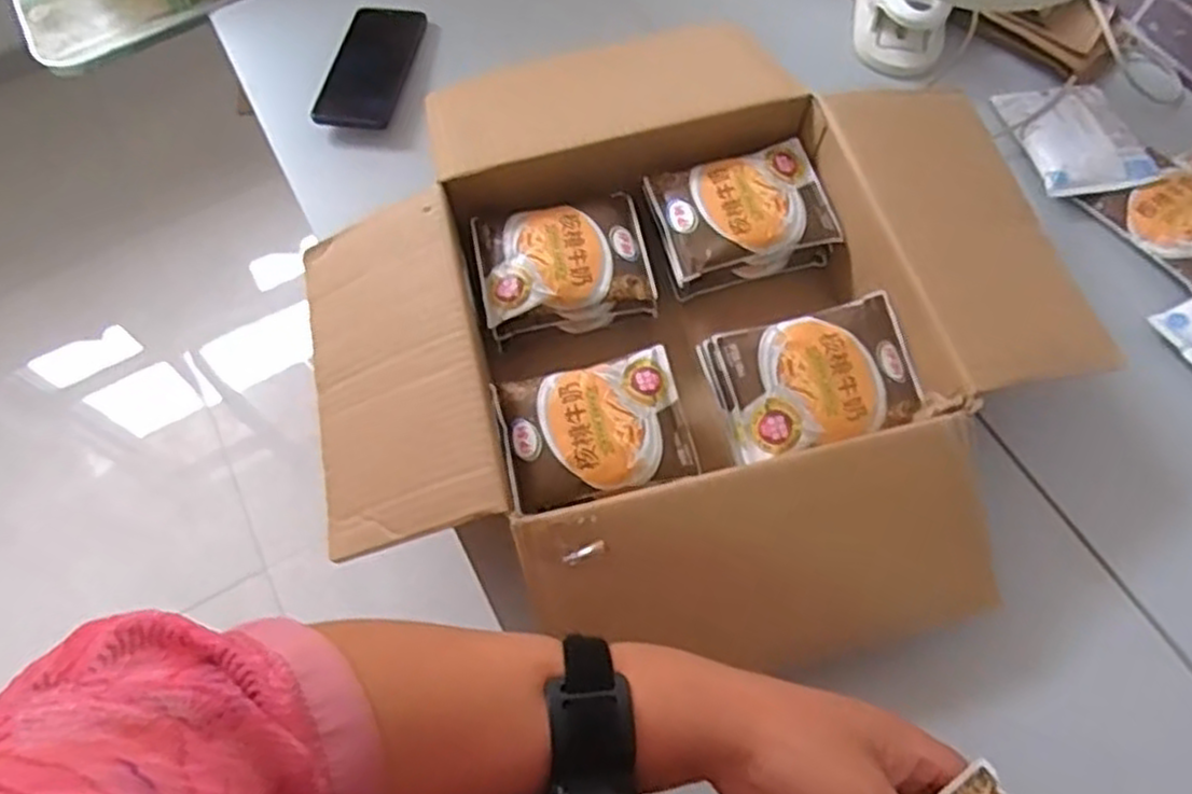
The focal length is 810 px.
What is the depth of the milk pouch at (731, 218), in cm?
64.7
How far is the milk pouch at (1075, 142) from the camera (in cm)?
72.9
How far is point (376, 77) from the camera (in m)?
0.81
